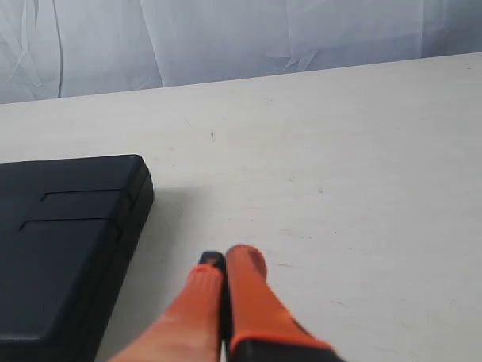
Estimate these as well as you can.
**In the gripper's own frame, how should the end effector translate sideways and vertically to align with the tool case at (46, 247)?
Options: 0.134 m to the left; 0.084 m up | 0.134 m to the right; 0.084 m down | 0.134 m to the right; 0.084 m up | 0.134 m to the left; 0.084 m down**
0.134 m to the left; 0.084 m down

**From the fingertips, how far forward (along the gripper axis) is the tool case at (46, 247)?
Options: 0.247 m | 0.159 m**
0.159 m

